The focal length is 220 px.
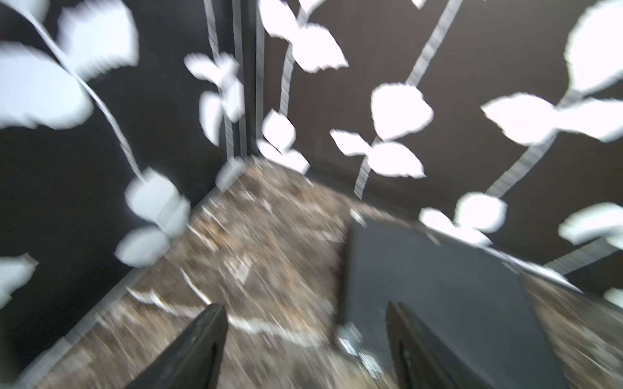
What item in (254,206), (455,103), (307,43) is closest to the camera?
(455,103)

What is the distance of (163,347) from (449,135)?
0.528m

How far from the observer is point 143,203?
33.4cm

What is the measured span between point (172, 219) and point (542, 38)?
1.996 feet

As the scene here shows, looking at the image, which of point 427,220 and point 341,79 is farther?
point 427,220

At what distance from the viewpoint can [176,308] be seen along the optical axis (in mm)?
312

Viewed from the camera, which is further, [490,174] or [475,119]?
[490,174]

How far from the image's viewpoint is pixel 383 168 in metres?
0.470

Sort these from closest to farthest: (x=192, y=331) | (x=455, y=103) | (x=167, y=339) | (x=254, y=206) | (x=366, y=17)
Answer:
(x=192, y=331), (x=167, y=339), (x=366, y=17), (x=455, y=103), (x=254, y=206)

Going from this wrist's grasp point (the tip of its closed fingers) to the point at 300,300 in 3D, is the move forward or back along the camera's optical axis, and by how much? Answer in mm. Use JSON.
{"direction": "forward", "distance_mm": 250}

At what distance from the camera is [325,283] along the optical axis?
1.211ft

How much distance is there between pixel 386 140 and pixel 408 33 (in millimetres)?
166

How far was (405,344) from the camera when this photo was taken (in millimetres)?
80

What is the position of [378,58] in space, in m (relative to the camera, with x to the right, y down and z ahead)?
(0.118, -0.199, 0.356)

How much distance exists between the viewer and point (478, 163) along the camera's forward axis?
0.394 m

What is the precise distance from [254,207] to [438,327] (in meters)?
0.354

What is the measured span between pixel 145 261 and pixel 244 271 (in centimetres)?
17.0

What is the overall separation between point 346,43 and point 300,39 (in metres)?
0.083

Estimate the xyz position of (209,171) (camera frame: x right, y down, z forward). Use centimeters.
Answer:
(-19.9, -3.2, 45.3)

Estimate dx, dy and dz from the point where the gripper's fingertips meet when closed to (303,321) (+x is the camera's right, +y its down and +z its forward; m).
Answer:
(-0.003, 0.135, 0.231)

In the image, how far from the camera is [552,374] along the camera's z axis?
274 mm

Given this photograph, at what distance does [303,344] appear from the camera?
307mm

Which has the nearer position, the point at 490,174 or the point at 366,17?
the point at 366,17

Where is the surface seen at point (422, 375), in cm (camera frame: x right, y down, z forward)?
(3.7, 5.5, 6.8)

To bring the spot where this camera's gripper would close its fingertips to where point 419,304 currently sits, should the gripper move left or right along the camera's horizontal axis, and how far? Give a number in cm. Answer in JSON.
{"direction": "right", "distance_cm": 15.9}

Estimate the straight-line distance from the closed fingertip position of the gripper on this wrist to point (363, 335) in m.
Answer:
0.223

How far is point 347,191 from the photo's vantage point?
523mm
